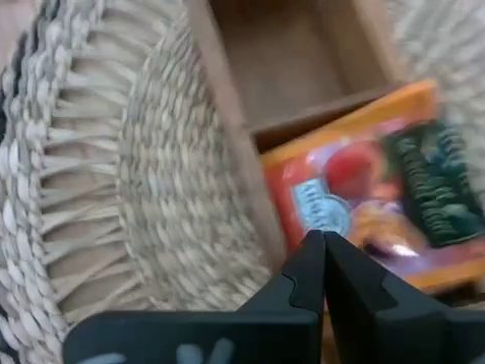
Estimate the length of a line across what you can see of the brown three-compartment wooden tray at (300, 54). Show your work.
Physical size: about 7.0 cm
Opposite edges: (230, 134), (400, 81)
Apparent size = sqrt((400 - 230)^2 + (134 - 81)^2) = 178 px
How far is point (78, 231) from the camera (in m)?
0.155
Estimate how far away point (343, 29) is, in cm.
15.8
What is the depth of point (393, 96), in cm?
12.3
